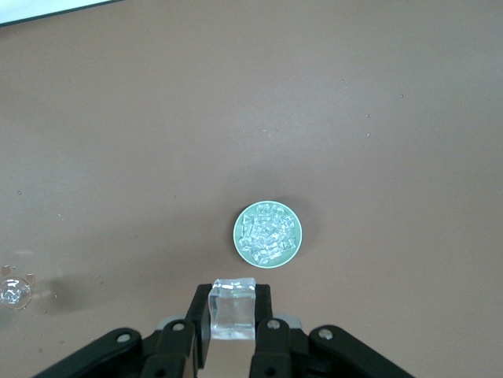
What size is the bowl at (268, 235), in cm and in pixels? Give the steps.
Physical span ≈ 13.6 cm
Opposite edges: (233, 234), (302, 234)
Span in pixels = 302 - 233 = 69 px
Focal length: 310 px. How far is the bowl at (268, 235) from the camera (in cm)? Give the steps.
Distance from the camera = focal length * physical span / span in pixels = 310 * 13.6 / 69 = 61.1 cm
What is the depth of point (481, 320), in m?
0.665
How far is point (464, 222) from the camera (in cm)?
64.2
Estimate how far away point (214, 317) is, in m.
0.149
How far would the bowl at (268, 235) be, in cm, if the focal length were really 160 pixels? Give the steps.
Distance from the camera = focal length * physical span / span in pixels = 160 * 13.6 / 69 = 31.5 cm
